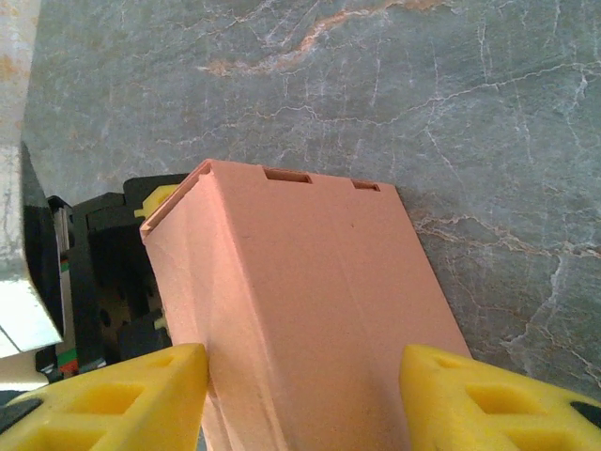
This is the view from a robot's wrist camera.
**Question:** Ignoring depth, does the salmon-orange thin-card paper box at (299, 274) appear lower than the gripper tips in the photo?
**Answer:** No.

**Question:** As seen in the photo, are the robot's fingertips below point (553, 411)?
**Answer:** No.

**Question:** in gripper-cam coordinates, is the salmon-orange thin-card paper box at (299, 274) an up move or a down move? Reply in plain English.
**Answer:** Up.

